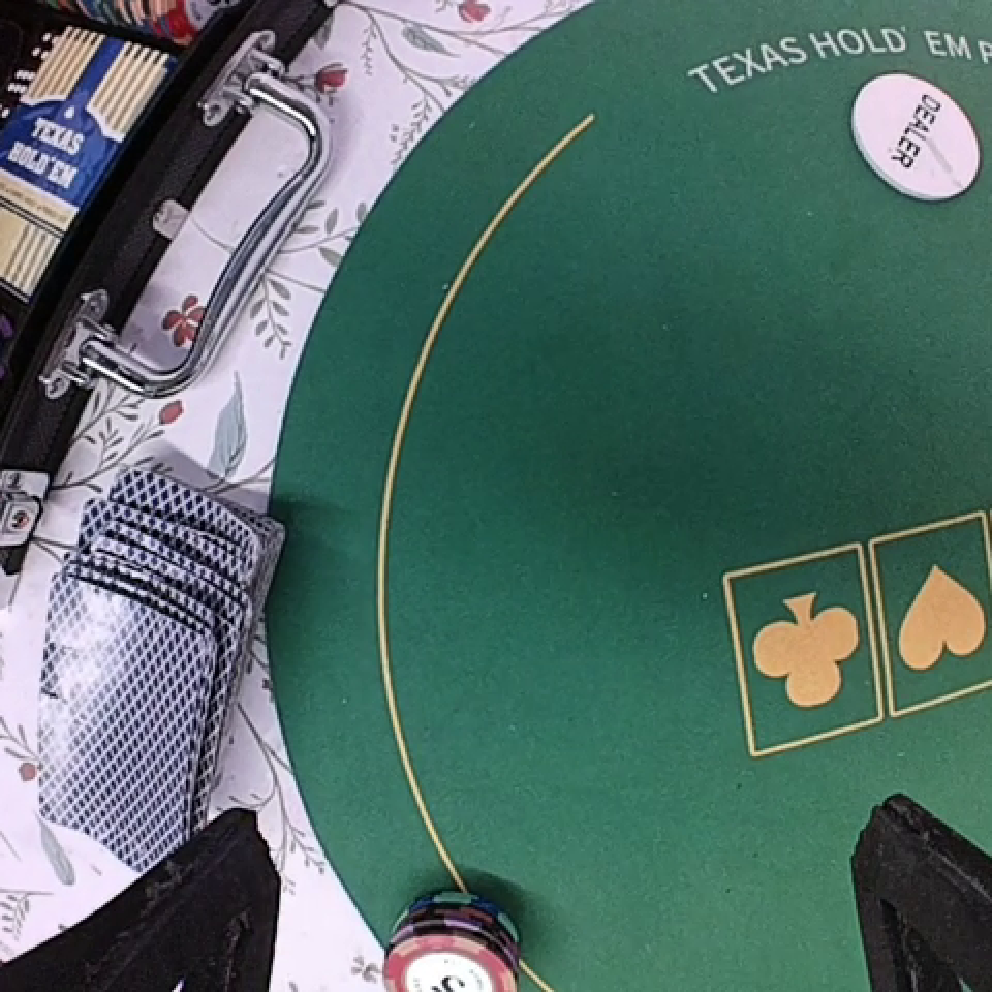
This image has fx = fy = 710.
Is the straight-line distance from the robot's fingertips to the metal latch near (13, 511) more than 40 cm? no
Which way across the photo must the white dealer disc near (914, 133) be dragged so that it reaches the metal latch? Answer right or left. left
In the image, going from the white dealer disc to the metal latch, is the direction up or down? down
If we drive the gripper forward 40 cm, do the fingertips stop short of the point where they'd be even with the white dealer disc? no
